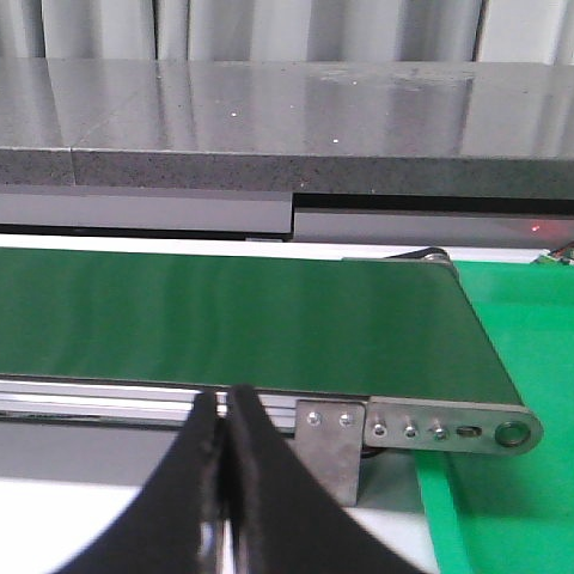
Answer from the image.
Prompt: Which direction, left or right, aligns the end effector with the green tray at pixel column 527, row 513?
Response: Confirmed: right.

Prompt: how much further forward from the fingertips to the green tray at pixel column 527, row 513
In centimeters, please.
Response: 13.8 centimeters from the fingertips.

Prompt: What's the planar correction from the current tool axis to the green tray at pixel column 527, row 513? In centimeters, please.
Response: Move 15.4 centimeters right and 14.9 centimeters down.

